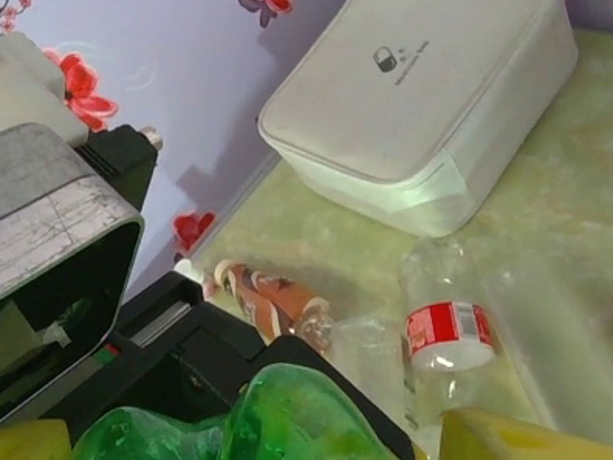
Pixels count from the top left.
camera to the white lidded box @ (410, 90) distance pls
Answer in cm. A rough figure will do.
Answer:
56 centimeters
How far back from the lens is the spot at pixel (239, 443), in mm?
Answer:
86 millimeters
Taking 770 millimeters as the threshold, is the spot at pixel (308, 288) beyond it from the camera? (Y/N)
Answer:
N
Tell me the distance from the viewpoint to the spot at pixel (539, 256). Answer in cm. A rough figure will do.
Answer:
52 centimeters
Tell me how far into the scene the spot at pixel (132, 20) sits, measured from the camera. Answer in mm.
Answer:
628 millimeters
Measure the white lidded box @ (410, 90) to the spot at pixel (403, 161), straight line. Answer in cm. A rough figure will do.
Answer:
8 centimeters
